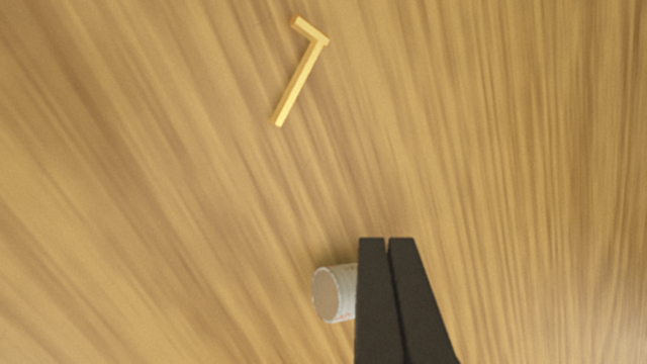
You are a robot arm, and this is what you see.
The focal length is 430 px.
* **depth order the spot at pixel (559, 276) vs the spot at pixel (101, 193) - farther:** The spot at pixel (559, 276).
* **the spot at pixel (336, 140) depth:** 24.8 cm.
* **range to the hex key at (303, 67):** 21.7 cm.
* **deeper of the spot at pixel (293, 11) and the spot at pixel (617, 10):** The spot at pixel (617, 10).
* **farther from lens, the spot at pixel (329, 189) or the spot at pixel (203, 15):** The spot at pixel (329, 189).
